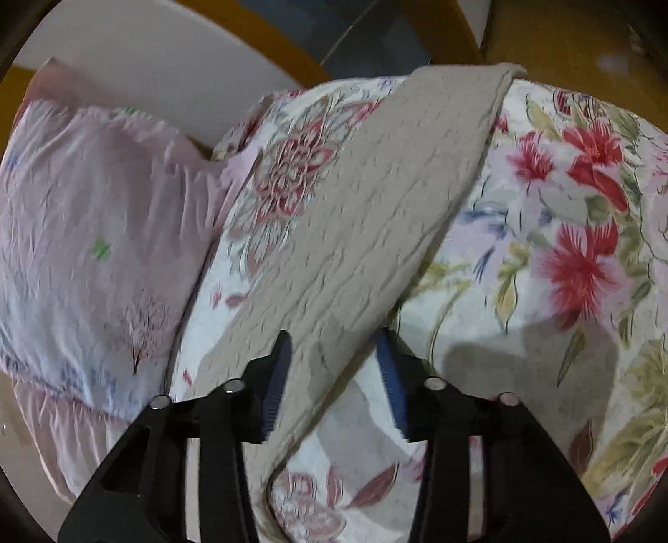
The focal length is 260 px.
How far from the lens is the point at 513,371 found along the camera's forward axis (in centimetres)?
7.0

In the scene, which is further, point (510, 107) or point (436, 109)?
point (436, 109)

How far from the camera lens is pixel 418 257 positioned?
0.103m

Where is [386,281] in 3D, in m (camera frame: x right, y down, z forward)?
(0.023, 0.004, 0.109)

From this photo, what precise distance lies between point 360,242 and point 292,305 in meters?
0.052

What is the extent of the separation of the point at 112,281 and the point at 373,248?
262 mm

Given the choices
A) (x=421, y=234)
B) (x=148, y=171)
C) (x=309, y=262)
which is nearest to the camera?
(x=421, y=234)

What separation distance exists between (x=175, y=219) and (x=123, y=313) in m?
0.124

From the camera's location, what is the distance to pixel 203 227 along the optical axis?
25.5cm

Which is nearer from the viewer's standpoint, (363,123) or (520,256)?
(520,256)

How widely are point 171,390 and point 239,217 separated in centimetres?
22.8

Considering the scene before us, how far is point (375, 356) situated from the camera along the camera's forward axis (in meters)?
0.106

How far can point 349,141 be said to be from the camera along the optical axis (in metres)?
0.150

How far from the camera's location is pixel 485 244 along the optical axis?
0.088 m

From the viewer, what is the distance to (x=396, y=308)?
10.8 cm

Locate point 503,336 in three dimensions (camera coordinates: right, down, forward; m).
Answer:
(0.061, 0.023, 0.075)

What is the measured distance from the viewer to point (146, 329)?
24.4 centimetres

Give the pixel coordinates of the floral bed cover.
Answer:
[563, 250]
